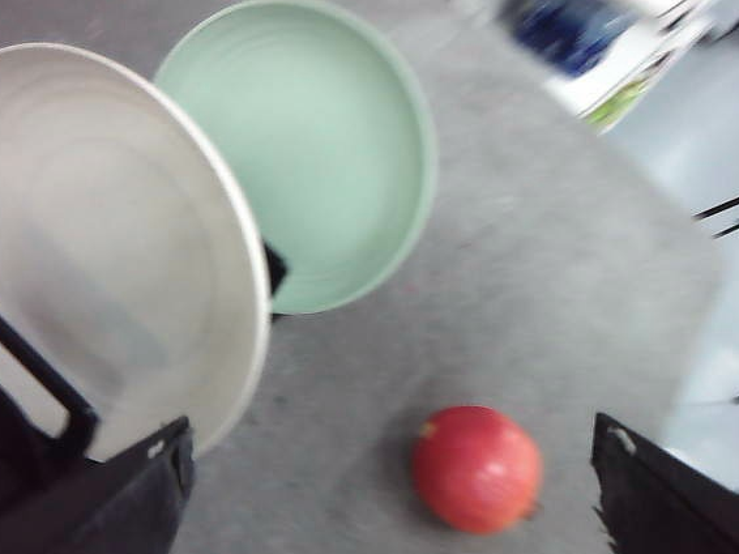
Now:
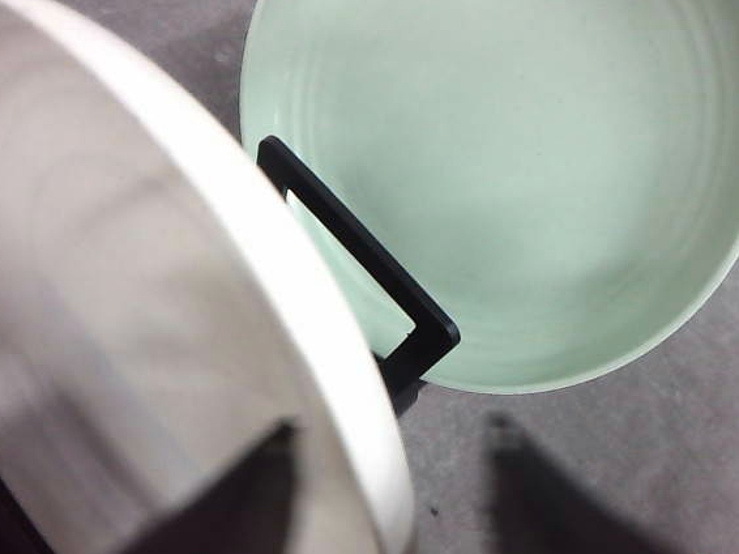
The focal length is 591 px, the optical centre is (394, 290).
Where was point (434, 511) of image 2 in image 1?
[280, 400]
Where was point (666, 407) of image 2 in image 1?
[423, 342]
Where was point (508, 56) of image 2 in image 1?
[307, 124]
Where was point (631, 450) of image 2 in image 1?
[402, 366]
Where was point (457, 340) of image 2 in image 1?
[289, 271]
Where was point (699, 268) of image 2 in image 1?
[407, 226]
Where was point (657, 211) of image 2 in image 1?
[387, 201]
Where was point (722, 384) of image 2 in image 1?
[457, 330]
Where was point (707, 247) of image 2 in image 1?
[409, 215]
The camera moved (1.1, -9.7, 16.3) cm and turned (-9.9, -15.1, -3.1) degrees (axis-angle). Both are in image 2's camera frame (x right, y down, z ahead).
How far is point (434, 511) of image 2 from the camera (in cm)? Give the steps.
Same point in image 1: (280, 400)
Lens distortion: small
Without the rotation = (280, 400) rotated by (9.9, 15.1, 3.1) degrees = (435, 293)
Disparity in y = 293 - 511 = -218 px
Pixels from centre = 293 - 290 = 3 px
Depth = (focal length * move down - pixels from centre * move ahead) / disparity = (591 * (-9.7) - 3 * 16.3) / (-218) = (-5732.7 - 48.9) / (-218) = -5781.6 / (-218) = 26.5 cm
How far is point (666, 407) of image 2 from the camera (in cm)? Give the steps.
Same point in image 1: (423, 342)
Lens distortion: small
Without the rotation = (423, 342) rotated by (9.9, 15.1, 3.1) degrees = (585, 245)
Disparity in y = 245 - 407 = -162 px
Pixels from centre = 245 - 290 = -45 px
Depth = (focal length * move down - pixels from centre * move ahead) / disparity = (591 * (-9.7) - (-45) * 16.3) / (-162) = (-5732.7 - (-733.5)) / (-162) = -4999.2 / (-162) = 30.9 cm
